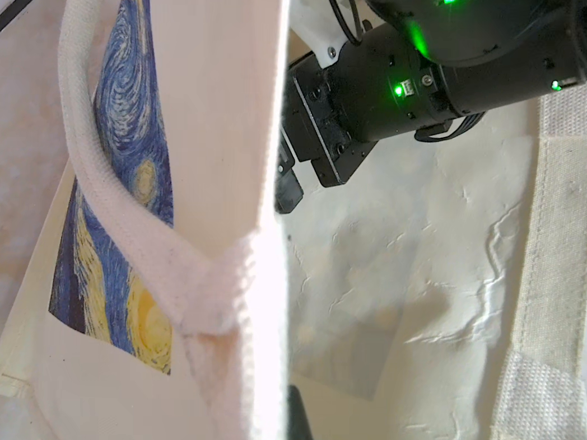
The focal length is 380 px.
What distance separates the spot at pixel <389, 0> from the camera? Depth: 11.9 centimeters.
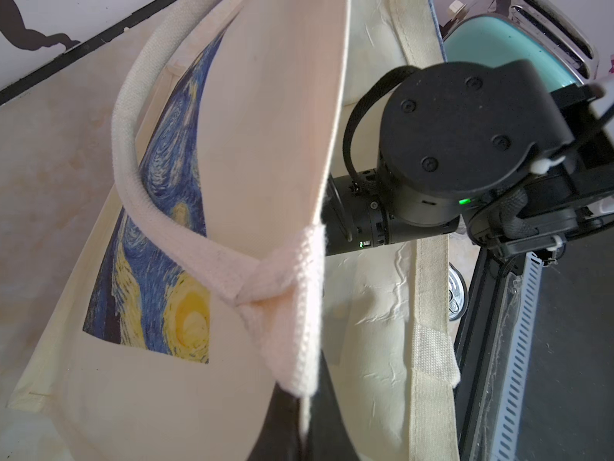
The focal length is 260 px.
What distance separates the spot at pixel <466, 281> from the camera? Depth: 45.5 centimeters.
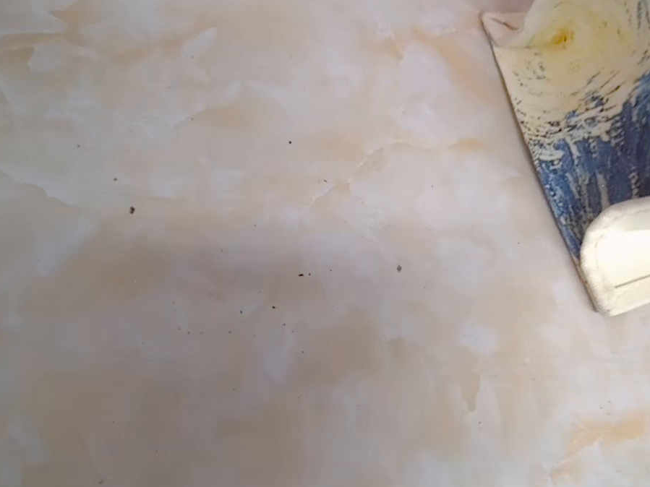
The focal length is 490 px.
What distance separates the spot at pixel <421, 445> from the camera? Depth: 16.8 centimeters.
